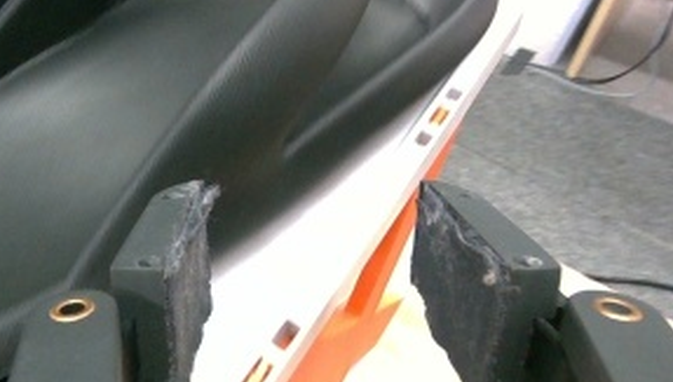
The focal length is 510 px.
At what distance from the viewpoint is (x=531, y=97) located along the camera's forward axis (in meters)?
1.425

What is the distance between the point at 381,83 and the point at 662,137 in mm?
1403

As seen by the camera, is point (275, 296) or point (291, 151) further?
point (291, 151)

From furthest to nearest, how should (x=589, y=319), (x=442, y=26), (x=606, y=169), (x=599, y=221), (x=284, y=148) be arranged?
1. (x=606, y=169)
2. (x=599, y=221)
3. (x=442, y=26)
4. (x=284, y=148)
5. (x=589, y=319)

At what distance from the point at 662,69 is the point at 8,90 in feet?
5.556

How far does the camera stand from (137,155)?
16.8 cm

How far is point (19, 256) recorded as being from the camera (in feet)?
0.462

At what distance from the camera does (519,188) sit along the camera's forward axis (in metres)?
1.223

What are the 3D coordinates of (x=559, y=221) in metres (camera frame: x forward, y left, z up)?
(1.172, -0.476, -0.066)

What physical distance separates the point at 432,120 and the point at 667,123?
4.716 ft

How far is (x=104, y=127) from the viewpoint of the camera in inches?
6.92

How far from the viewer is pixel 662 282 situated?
1090 mm

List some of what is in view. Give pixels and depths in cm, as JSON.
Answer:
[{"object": "black sandal", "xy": [10, 148], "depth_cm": 16.9}, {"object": "top shelf", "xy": [327, 265], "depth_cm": 15.0}]

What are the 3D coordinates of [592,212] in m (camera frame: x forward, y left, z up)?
(1.192, -0.553, -0.046)

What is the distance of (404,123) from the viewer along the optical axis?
187mm

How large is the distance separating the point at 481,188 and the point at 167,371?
47.25 inches

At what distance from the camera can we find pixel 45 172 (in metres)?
0.162

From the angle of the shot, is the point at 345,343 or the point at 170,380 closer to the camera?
the point at 170,380
